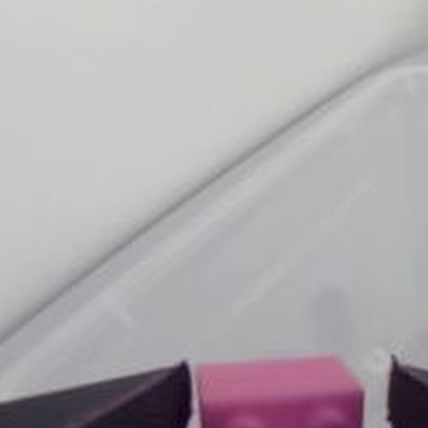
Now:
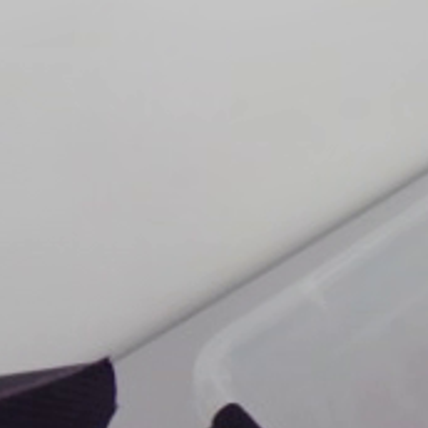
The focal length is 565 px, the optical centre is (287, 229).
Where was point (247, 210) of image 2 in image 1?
[51, 211]
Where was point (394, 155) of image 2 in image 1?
[211, 139]
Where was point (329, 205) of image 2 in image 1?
[143, 199]
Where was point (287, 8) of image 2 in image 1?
out of view
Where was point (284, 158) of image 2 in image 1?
[88, 149]
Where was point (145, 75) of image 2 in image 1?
out of view
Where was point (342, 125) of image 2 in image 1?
[151, 109]
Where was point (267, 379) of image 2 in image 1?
hidden
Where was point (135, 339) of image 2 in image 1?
out of view
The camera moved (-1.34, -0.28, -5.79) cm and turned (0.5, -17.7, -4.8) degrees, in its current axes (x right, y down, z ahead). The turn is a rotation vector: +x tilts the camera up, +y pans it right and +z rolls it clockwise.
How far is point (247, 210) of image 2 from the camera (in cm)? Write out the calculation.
Same point in image 1: (51, 211)
Lens distortion: too large to triangulate
Depth ≈ 54.9 cm
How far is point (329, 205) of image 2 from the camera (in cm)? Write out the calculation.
Same point in image 1: (143, 199)
Lens distortion: small
With the camera's turn undone = (143, 199) rotated by (-0.5, 17.7, 4.8) degrees = (323, 200)
Parallax in x = 323 - 329 = -6 px, too small to triangulate
Depth ≈ 60.2 cm
